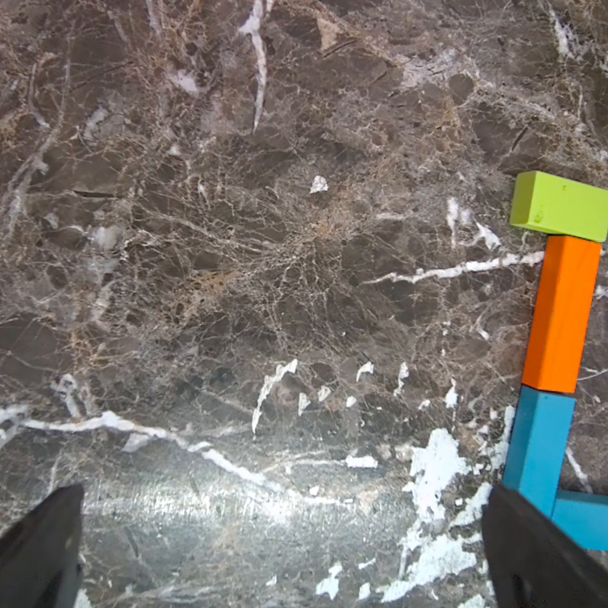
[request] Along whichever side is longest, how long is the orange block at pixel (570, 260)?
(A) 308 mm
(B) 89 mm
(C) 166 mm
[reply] B
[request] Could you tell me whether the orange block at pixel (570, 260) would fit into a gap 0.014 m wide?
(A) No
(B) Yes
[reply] A
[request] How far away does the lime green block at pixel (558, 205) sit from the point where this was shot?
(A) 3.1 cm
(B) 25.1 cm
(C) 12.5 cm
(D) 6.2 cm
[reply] B
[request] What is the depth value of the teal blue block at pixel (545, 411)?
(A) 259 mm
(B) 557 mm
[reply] A
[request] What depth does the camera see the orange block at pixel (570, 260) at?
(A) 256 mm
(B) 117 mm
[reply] A
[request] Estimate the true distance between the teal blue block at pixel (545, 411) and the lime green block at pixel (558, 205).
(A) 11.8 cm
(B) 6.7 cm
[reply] A
